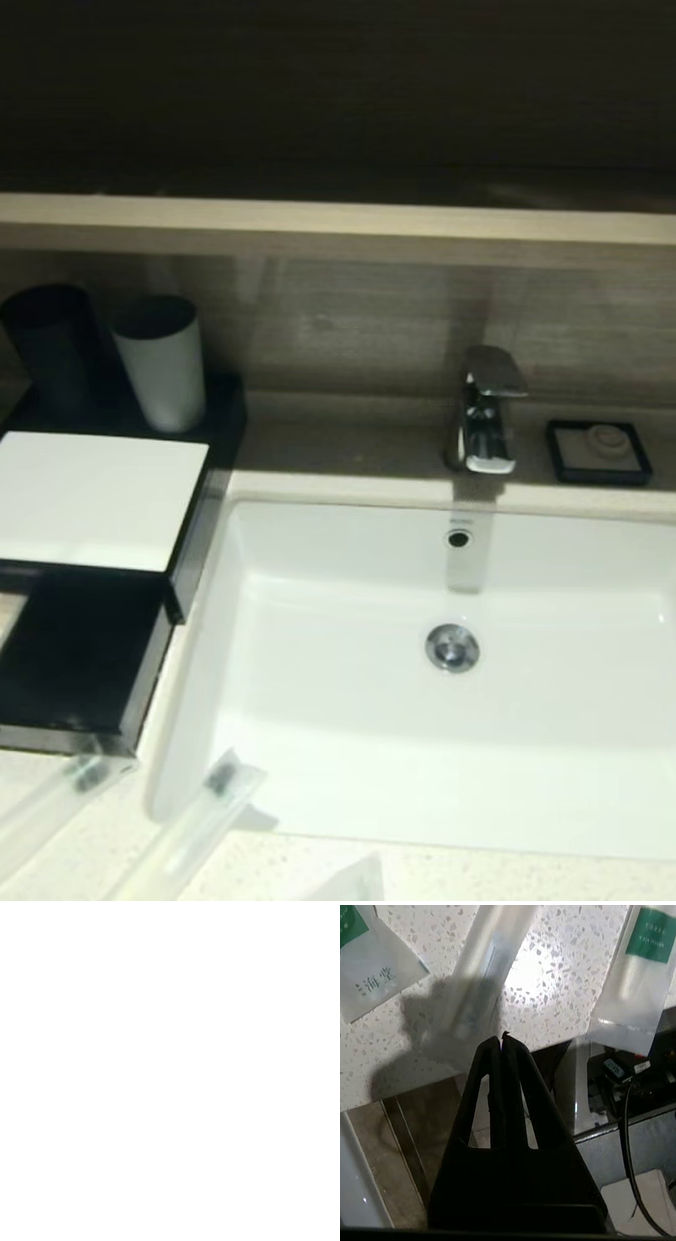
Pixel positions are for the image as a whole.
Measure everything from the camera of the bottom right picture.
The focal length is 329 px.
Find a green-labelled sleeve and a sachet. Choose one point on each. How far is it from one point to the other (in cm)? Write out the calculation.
Green-labelled sleeve: pixel (638, 964), depth: about 20.5 cm
Sachet: pixel (353, 954), depth: about 20.0 cm
Offset in the image plane: about 17.7 cm
Depth offset = 20.5 - 20.0 = 0.5 cm
Total distance = sqrt(offset in the image plane^2 + depth offset^2) = sqrt(17.7^2 + 0.5^2) = 17.7 cm
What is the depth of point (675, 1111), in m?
0.277
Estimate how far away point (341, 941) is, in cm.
19.9
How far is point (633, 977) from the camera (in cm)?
20.8
